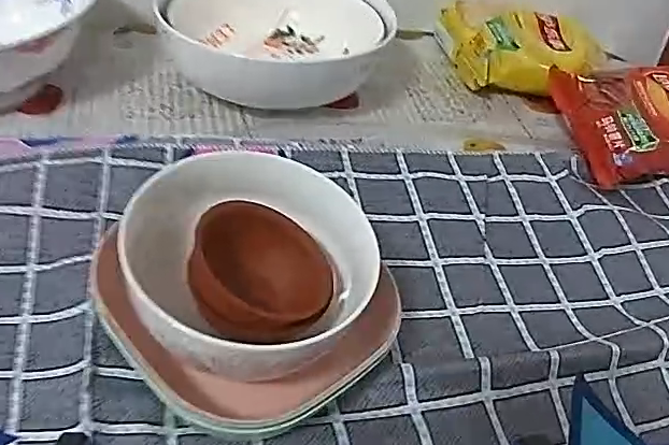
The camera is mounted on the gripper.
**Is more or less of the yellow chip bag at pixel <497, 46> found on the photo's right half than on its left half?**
more

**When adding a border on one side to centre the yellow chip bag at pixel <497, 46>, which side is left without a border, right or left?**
left

